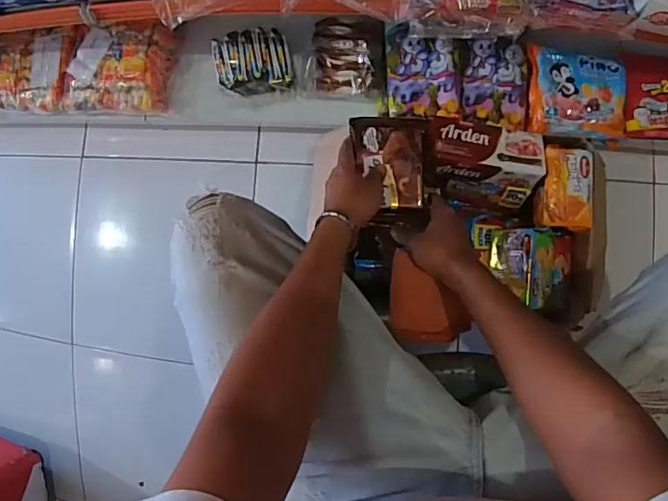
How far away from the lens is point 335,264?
524mm

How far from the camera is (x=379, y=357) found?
1.656 ft

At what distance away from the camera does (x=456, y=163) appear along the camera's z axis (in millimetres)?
700

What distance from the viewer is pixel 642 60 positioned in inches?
30.26

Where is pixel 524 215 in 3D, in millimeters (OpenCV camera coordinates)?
(300, -52, 803)

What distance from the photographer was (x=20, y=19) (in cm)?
85.7

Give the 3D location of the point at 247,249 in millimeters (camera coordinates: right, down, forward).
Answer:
(-89, 0, 543)

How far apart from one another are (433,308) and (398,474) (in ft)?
0.768

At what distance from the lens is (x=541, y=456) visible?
0.426m

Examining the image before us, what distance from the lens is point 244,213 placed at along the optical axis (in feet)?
1.897

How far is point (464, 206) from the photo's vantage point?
819 mm

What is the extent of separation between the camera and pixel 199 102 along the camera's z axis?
3.060ft

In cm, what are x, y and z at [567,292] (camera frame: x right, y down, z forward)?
(35.0, 6.9, 74.9)
